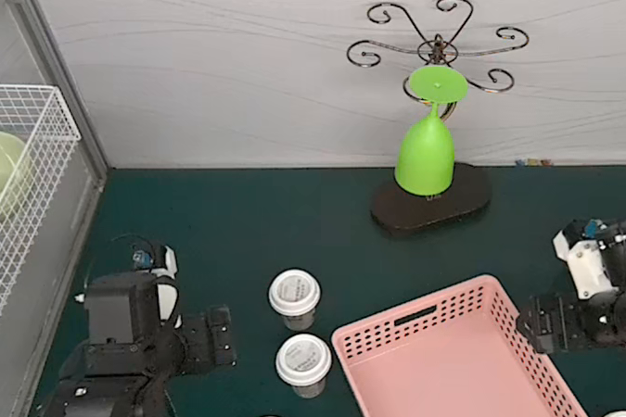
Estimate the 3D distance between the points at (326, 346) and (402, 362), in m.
0.13
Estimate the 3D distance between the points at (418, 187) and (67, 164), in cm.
45.2
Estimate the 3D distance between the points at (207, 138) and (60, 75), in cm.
25.5
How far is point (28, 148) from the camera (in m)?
0.71
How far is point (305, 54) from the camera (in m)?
1.09
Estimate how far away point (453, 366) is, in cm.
98.5
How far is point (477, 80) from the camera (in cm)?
88.0
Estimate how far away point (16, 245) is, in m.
0.70
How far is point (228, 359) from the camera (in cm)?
75.1
